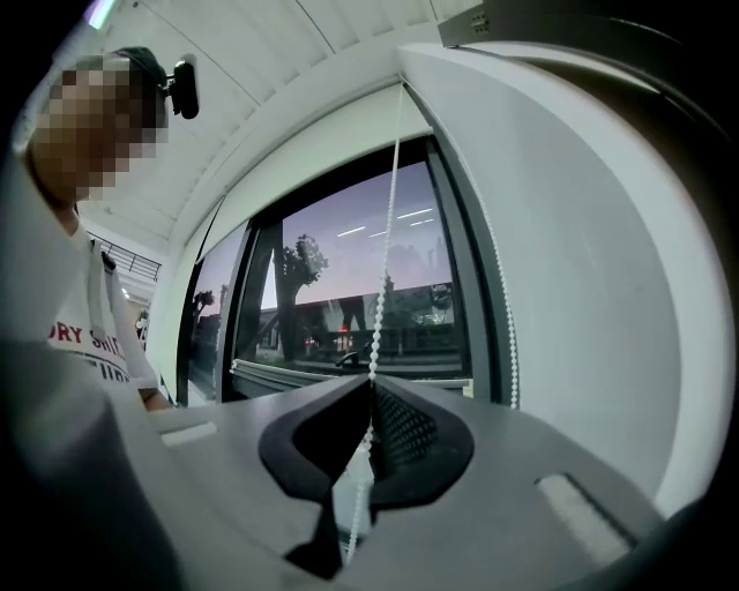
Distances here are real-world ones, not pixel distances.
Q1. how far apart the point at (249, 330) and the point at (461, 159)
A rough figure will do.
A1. 893 mm

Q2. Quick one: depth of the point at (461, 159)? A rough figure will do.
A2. 344 mm

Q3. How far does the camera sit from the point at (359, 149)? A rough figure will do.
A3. 506 mm

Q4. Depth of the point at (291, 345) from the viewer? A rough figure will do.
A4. 495 mm

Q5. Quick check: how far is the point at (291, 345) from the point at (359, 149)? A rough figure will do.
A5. 692 mm

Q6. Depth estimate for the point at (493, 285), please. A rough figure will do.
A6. 260 mm

